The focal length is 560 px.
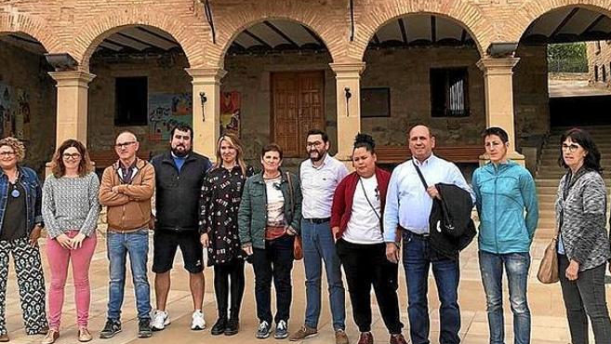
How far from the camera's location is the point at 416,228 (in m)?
3.94

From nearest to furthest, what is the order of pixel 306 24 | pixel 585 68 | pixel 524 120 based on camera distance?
pixel 306 24, pixel 524 120, pixel 585 68

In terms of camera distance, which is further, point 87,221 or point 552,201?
point 552,201

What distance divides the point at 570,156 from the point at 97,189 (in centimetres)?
369

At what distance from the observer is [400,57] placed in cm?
1575

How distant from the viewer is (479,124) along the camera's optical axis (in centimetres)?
1540

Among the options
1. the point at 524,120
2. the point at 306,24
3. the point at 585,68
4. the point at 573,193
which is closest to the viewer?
the point at 573,193

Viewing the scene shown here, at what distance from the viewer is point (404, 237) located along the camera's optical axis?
4043 millimetres

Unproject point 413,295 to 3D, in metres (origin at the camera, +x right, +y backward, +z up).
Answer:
(0.76, -4.03, -0.87)

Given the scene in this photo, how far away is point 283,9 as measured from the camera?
37.4 ft

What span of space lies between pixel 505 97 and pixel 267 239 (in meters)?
7.86

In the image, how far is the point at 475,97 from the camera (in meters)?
15.5

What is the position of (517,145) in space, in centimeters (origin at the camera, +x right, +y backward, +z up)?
(556, -1479, 70)

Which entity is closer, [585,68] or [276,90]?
[276,90]

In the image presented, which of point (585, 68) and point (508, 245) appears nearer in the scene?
point (508, 245)

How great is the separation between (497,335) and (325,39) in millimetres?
8460

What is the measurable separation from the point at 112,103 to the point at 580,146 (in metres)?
15.4

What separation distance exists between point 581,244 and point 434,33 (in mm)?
11690

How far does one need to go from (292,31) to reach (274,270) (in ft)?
32.8

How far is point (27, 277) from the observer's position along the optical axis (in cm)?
487

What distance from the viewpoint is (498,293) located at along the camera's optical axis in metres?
3.87

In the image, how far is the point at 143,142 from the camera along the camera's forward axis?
16.7m

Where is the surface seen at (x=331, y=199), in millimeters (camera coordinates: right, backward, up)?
(209, -4542, -219)
